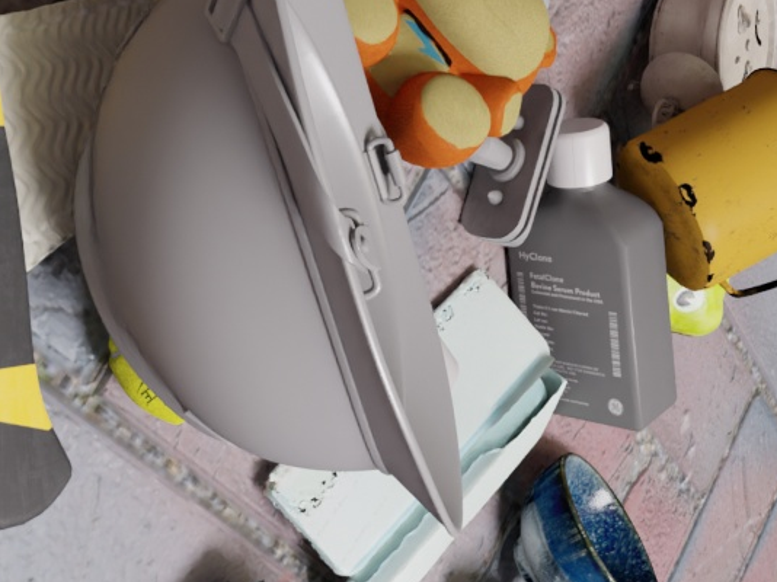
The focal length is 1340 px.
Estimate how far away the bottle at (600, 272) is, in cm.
77.0
